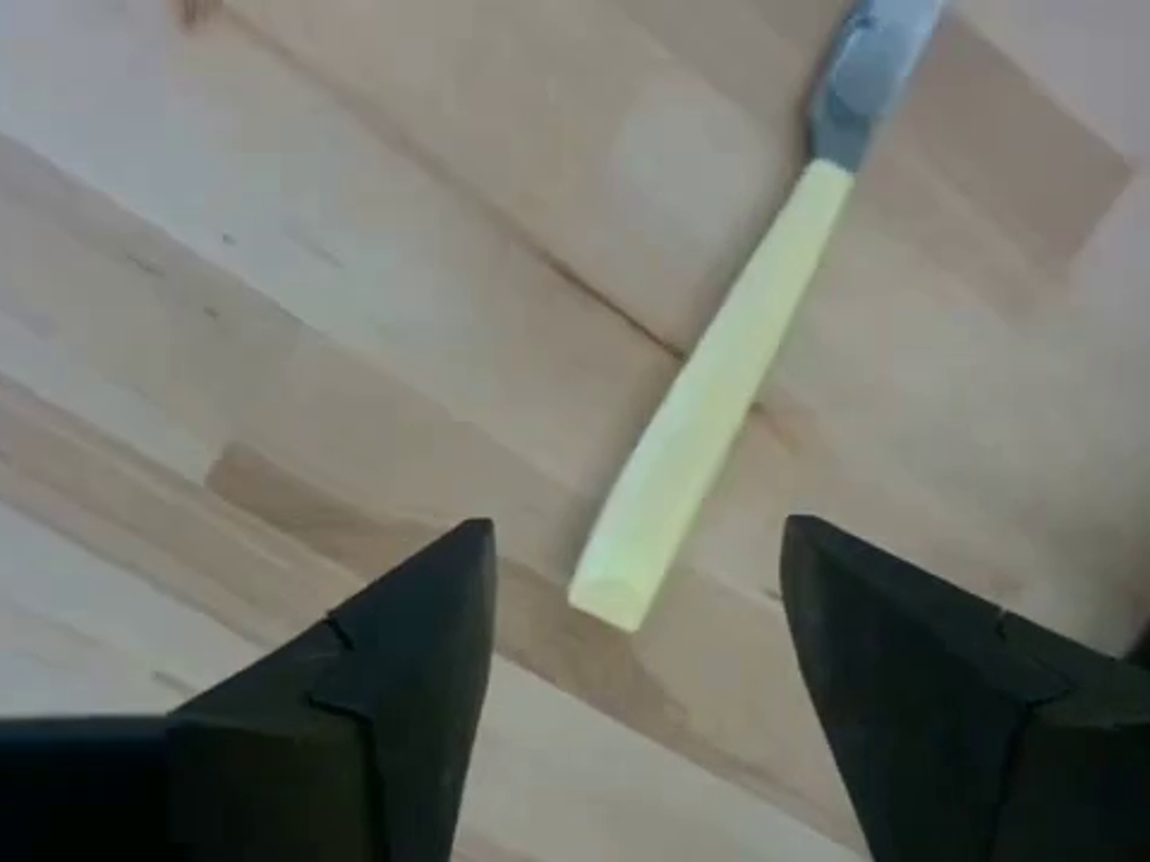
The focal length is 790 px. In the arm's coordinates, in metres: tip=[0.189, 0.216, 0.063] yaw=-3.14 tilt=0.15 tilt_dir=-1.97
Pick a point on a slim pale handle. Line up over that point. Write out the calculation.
Slim pale handle: at (674, 465)
Going straight down, the gripper lands at: (613, 438)
Gap right in the picture ≈ 0.014 m
Gap up in the picture ≈ -0.005 m
Picture right, in the arm's axes = (cos(yaw), sin(yaw)) = (cos(-3.14), sin(-3.14)) = (-1.000, -0.002)
Picture up, in the arm's axes = (-sin(yaw), cos(yaw)) = (0.002, -1.000)
Move = gap right × picture right + gap up × picture up = 0.014 × (-1.000, -0.002) + (-0.005) × (0.002, -1.000) = (-0.014, 0.005) m
New position = tip + move = (0.189, 0.216) + (-0.014, 0.005) = (0.175, 0.221) m
Length of the move = √((-0.014)² + 0.005²) = 0.015 m
Lined up before moving (within 0.02 m)? 0.015 < 0.02, so yes
